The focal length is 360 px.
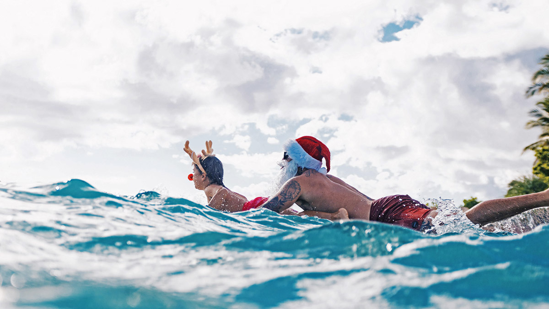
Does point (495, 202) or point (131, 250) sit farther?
point (495, 202)

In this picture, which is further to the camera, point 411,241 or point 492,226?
point 492,226

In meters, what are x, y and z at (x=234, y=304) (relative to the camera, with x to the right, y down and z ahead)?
(-0.20, 0.77, 1.86)

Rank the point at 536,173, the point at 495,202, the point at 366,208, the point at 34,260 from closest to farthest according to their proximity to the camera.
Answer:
1. the point at 34,260
2. the point at 495,202
3. the point at 366,208
4. the point at 536,173

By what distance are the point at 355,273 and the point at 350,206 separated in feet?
9.73

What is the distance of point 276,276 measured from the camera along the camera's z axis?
7.07 feet

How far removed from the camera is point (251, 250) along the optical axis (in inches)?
102

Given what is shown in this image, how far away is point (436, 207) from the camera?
502cm

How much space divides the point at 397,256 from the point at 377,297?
0.58m

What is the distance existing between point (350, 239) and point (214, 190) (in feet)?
16.2

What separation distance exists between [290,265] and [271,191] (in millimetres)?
3482

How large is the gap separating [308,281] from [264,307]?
1.20 ft

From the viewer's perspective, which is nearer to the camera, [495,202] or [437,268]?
[437,268]

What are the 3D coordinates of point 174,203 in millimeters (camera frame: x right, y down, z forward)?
(-1400, 676, 5070)

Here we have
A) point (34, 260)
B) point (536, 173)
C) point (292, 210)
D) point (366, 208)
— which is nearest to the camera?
point (34, 260)

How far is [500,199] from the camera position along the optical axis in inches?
157

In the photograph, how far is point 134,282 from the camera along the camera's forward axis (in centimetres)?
202

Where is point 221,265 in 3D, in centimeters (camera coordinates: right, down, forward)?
(-34, 71, 231)

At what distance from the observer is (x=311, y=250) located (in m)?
2.55

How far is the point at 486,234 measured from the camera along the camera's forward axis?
14.1ft

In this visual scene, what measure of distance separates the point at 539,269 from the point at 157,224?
9.58ft

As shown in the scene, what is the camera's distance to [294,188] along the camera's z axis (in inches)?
196

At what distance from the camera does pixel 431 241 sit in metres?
2.60
